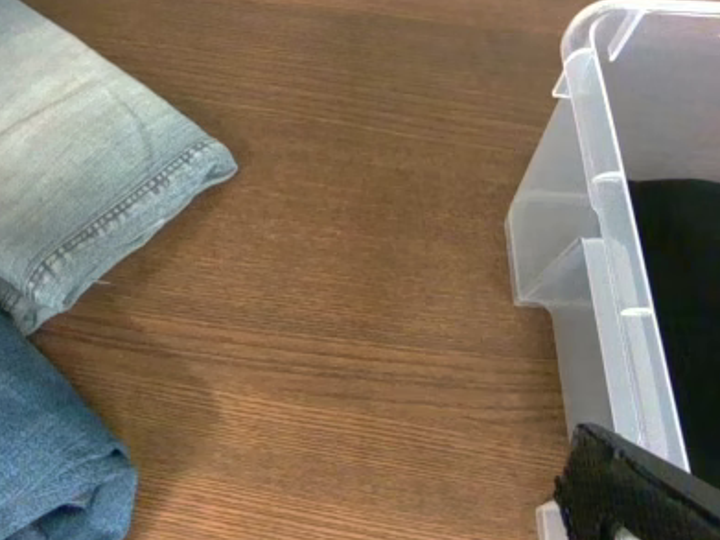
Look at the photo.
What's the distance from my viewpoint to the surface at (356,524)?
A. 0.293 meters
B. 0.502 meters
A. 0.293 meters
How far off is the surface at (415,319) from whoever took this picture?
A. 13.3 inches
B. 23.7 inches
A. 13.3 inches
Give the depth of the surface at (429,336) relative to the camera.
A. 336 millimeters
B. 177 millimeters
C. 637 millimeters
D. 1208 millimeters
A. 336 millimeters
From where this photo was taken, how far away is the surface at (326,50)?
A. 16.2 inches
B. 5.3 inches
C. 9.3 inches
A. 16.2 inches
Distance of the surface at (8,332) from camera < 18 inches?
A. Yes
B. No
A. Yes
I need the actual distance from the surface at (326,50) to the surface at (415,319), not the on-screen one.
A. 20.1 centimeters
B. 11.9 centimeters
A. 20.1 centimeters
